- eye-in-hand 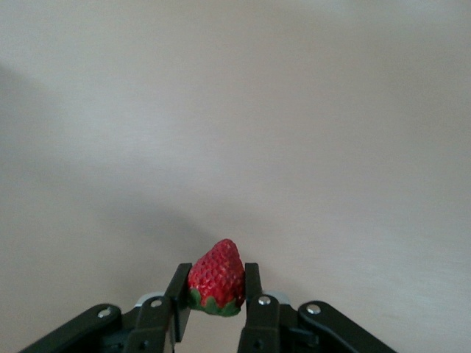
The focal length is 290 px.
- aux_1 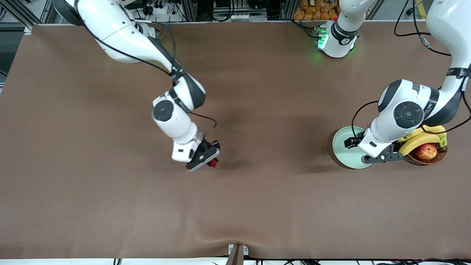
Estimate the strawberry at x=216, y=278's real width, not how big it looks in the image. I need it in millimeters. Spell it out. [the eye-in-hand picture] twenty-nine millimetres
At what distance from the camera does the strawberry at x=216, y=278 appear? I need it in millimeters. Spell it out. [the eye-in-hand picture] one hundred forty millimetres
